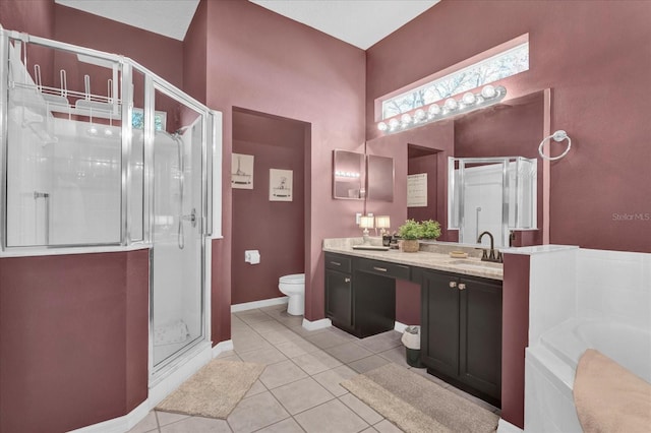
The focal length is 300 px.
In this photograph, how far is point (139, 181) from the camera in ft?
6.29

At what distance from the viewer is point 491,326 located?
1887mm

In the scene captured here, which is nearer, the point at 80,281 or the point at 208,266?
the point at 80,281

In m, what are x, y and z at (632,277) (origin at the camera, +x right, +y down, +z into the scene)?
(1.76, 0.35, 1.75)

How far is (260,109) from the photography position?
301 cm

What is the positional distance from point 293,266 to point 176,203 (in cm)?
204

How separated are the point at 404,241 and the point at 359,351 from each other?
110 centimetres

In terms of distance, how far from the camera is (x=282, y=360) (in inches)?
101

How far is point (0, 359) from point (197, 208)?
149 cm

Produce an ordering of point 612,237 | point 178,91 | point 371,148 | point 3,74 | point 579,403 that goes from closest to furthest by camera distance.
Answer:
point 579,403 → point 3,74 → point 612,237 → point 178,91 → point 371,148

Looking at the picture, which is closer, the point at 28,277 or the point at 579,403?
the point at 579,403

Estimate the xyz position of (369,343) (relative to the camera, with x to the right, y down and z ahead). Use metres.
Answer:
(0.43, 1.22, 2.95)

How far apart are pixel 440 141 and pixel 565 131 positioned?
989 millimetres

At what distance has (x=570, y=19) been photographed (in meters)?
2.03

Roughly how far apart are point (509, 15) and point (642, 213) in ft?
5.69

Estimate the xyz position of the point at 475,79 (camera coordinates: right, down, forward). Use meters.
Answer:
(1.34, -1.22, 2.72)

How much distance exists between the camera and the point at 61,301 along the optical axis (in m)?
1.62

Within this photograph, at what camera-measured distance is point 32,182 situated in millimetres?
1825

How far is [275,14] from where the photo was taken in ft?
10.2

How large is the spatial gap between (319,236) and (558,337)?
2.20m

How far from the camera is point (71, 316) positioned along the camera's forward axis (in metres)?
1.64

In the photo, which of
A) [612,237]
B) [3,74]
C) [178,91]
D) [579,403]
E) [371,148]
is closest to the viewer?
[579,403]

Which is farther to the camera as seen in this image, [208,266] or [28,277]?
[208,266]
